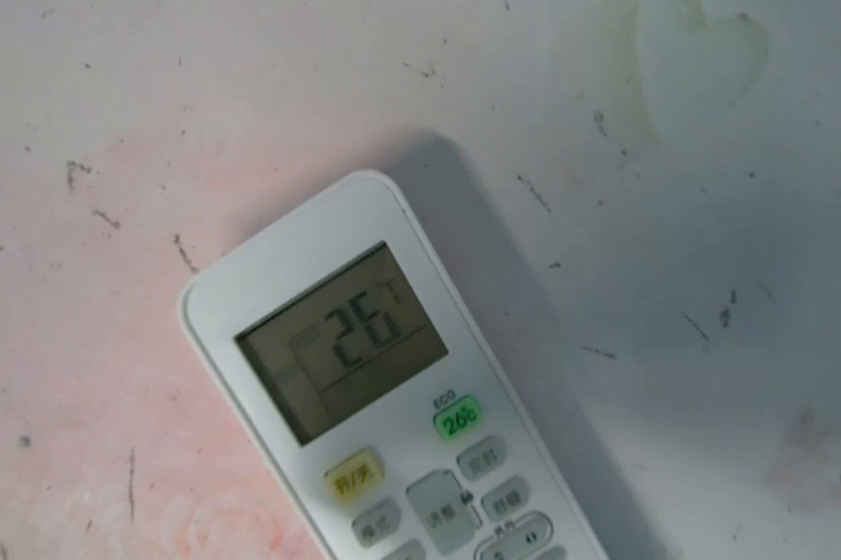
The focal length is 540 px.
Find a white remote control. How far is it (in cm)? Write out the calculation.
Pixel: (346, 353)
Opposite edges: (316, 538), (528, 417)
Apparent span = √((528 - 316)² + (538 - 417)²) = 244 px
True span ≈ 5.4 cm
Distance = focal length · true span / apparent span = 540 · 5.4 / 244 = 12.0 cm
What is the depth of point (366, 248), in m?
0.115
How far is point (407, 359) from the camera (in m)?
0.118
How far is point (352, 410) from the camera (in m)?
0.118
